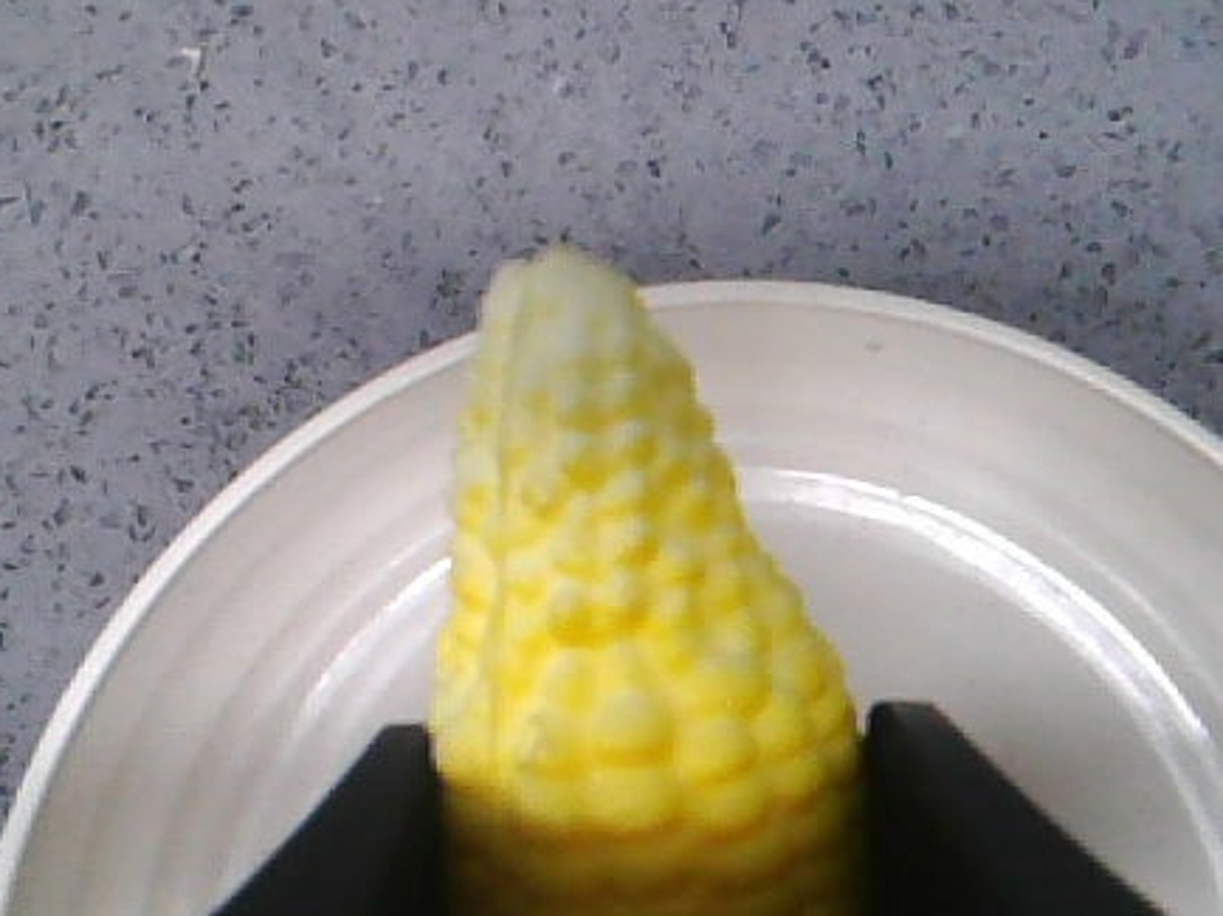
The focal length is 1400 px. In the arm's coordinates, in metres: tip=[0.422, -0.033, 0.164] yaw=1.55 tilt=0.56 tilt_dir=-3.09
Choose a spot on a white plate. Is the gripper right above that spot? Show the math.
White plate: pixel (1024, 545)
Where the gripper would land: (654, 810)
Error right in the image ≈ 0.051 m
Error up in the image ≈ 0.032 m
Image right, in the arm's axes = (cos(yaw), sin(yaw)) = (cos(1.55), sin(1.55)) = (0.021, 1.000)
Image up, in the arm's axes = (-sin(yaw), cos(yaw)) = (-1.000, 0.021)
Move = error right × image right + error up × image up = 0.051 × (0.021, 1.000) + 0.032 × (-1.000, 0.021) = (-0.031, 0.052) m
New position = tip + move = (0.422, -0.033) + (-0.031, 0.052) = (0.391, 0.019) m
Length of the move = √((-0.031)² + 0.052²) = 0.061 m
Lined up (within 0.02 m)? 0.061 ≥ 0.02, so no
